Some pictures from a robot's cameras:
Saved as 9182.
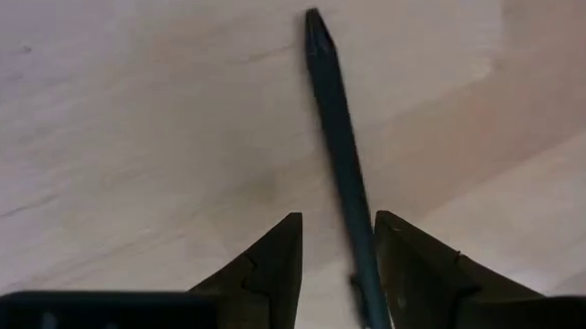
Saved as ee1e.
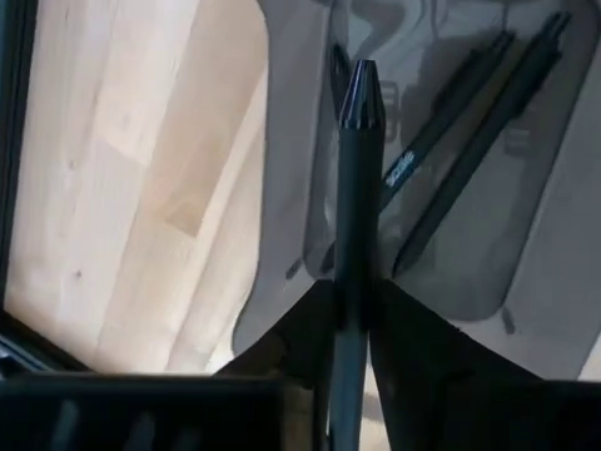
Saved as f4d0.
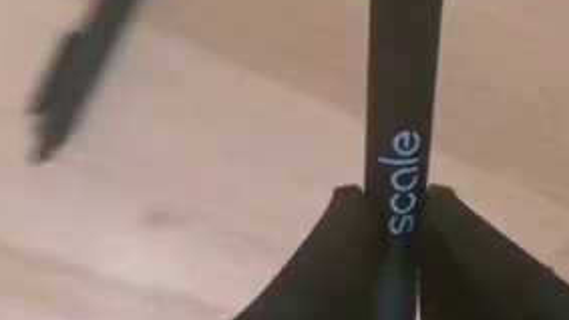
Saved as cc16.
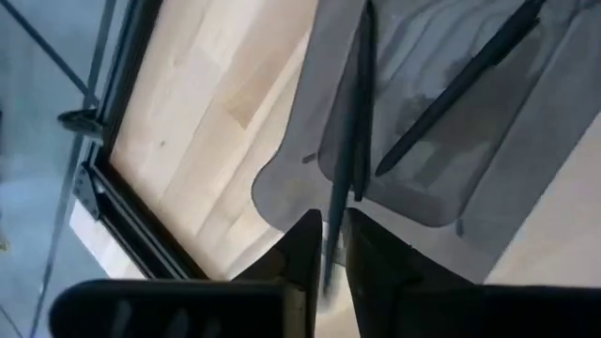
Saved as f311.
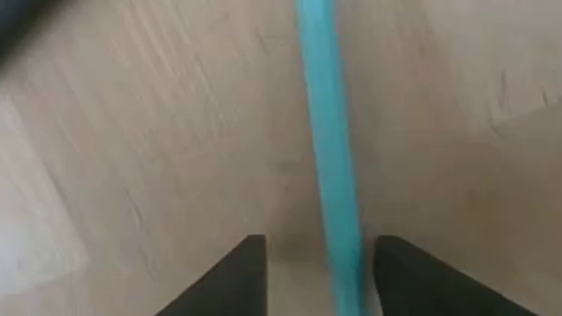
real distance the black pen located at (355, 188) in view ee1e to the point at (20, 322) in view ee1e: 41 cm
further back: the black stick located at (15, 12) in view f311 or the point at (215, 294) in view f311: the black stick located at (15, 12) in view f311
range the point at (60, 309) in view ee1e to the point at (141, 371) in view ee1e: 9 cm
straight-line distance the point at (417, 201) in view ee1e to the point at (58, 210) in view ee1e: 26 cm
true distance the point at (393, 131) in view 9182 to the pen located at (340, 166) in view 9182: 3 cm
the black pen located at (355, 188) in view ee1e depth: 9 cm
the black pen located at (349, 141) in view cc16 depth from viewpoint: 25 cm
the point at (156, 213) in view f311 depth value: 11 cm
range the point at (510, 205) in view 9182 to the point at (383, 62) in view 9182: 11 cm
